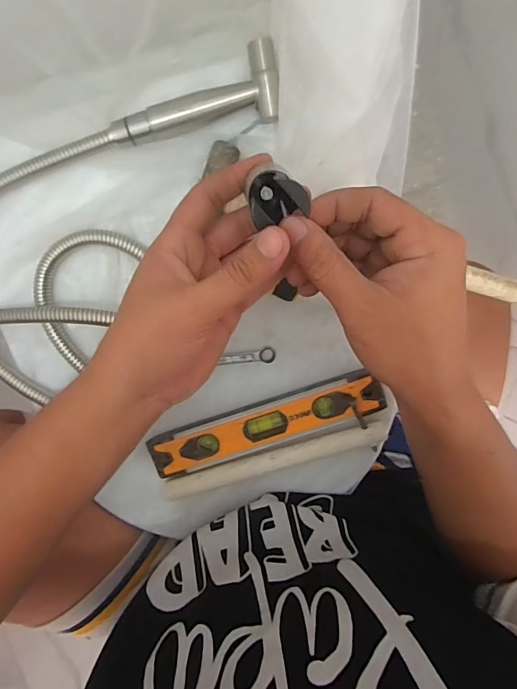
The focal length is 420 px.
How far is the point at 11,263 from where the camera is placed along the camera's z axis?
0.357 metres

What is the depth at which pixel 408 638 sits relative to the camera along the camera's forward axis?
9.67 inches

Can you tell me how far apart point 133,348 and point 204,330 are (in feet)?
0.127

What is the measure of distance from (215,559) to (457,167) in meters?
0.694

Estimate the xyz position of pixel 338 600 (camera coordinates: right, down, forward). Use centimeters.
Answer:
(5.5, 17.4, 28.6)

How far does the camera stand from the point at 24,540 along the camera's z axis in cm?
26.5

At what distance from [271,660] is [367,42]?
373 mm

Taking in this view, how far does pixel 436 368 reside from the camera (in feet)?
0.752

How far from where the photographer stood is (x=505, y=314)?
569mm

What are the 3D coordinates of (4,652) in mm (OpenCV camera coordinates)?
(-357, 435, 591)

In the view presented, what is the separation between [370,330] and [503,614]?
241 millimetres

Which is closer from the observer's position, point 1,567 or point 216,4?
point 1,567

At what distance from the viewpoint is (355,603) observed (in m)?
0.281

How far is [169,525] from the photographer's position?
0.408 meters

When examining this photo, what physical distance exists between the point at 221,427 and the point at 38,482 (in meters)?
0.164

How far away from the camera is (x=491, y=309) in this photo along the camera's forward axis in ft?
1.855

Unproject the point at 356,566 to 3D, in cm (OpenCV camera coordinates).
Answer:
(7.4, 16.7, 31.6)

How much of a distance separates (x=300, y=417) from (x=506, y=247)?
0.474m

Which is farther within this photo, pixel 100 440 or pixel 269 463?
pixel 269 463

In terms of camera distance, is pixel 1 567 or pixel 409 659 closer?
pixel 409 659

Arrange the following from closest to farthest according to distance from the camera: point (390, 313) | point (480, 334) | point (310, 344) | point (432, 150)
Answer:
point (390, 313), point (310, 344), point (480, 334), point (432, 150)

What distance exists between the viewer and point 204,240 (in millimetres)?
263

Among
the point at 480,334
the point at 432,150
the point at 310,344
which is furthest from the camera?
the point at 432,150
